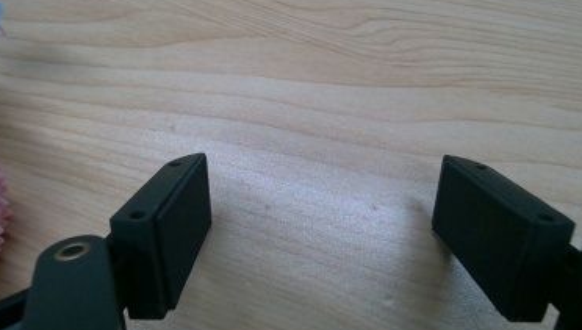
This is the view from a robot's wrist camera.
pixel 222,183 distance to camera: 10.9 cm
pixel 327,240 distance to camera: 10.0 cm
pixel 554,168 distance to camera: 11.2 cm
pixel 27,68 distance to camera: 13.4 cm
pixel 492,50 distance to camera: 13.8 cm
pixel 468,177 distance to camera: 7.7 cm
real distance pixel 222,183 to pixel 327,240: 3.8 cm
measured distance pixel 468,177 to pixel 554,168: 5.9 cm
